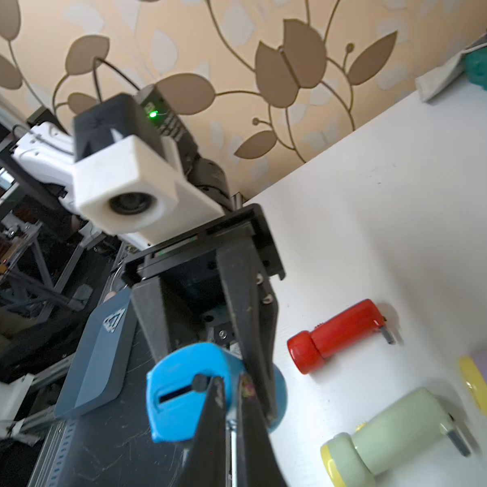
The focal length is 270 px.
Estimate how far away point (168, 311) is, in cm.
16.1
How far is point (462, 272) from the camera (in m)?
0.315
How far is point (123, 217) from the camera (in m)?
0.118
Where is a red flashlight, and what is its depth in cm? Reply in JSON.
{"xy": [313, 345], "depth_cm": 34.3}
